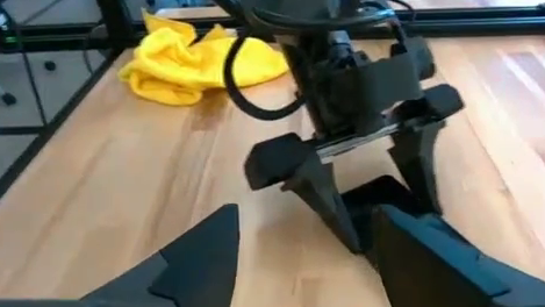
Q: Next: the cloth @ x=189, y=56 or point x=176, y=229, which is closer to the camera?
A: point x=176, y=229
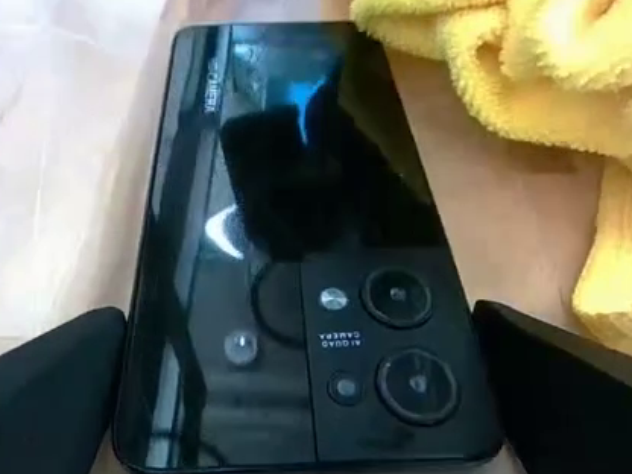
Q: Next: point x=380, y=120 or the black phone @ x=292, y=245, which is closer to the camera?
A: the black phone @ x=292, y=245
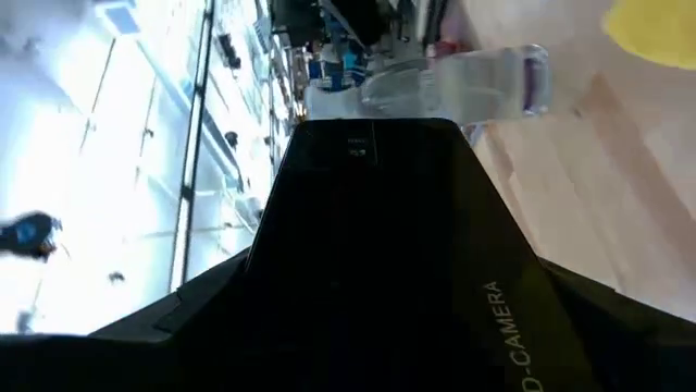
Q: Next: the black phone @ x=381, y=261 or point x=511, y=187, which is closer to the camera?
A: the black phone @ x=381, y=261
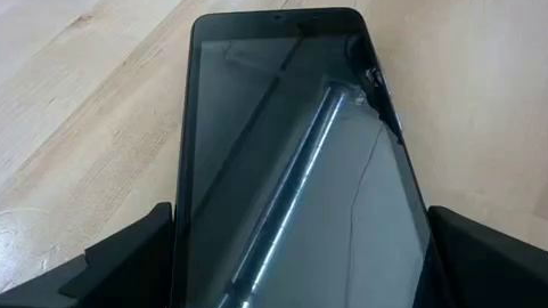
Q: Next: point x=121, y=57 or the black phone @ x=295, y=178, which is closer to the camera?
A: the black phone @ x=295, y=178
